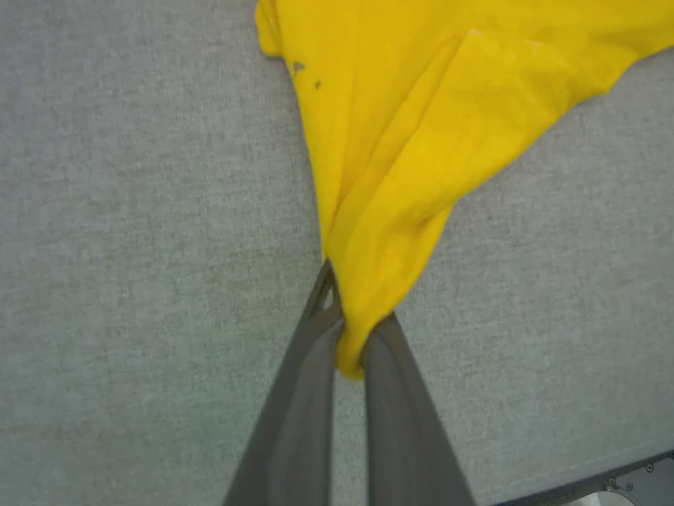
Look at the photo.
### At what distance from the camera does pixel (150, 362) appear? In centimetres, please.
~11.2 centimetres

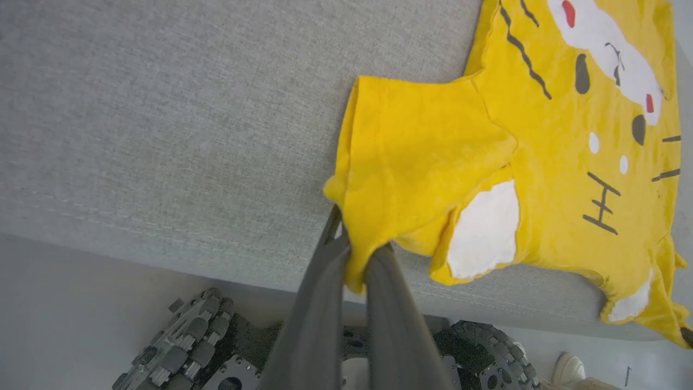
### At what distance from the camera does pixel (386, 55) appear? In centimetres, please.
~14.9 centimetres

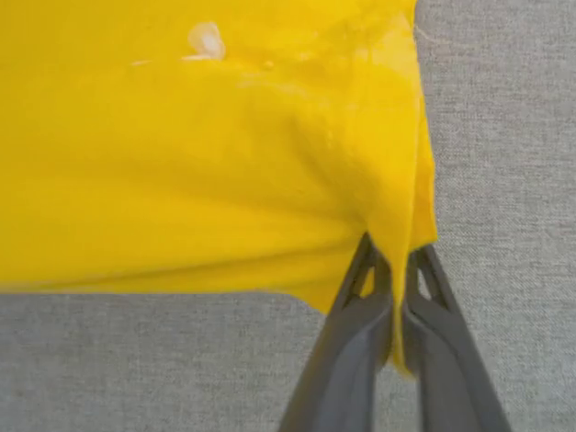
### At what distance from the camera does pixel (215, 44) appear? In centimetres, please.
~17.5 centimetres

